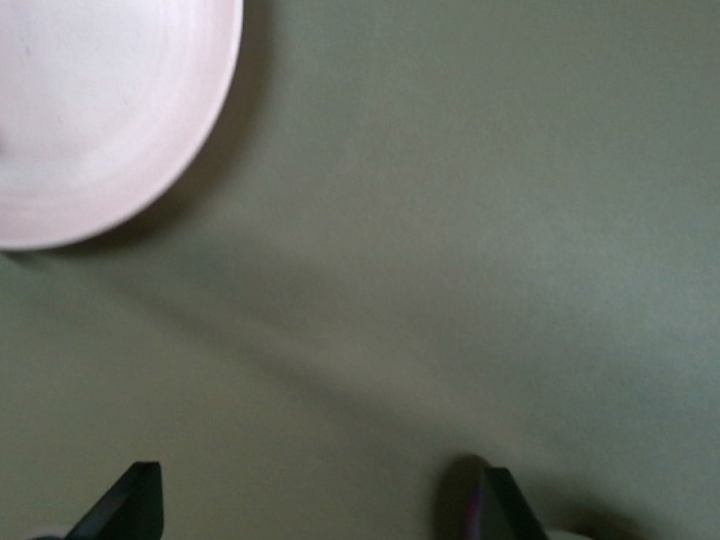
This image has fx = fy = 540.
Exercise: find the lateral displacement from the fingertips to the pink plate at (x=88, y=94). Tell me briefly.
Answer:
Should be 10.4cm to the left.
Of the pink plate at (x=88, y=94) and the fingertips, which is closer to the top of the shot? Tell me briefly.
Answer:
The pink plate at (x=88, y=94) is nearer the top of the shot than the fingertips.
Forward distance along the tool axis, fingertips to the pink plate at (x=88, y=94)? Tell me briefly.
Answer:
I'd say 7.8cm.
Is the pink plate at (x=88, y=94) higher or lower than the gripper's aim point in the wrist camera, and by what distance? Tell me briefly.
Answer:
Moving 14.1cm up aligns it.
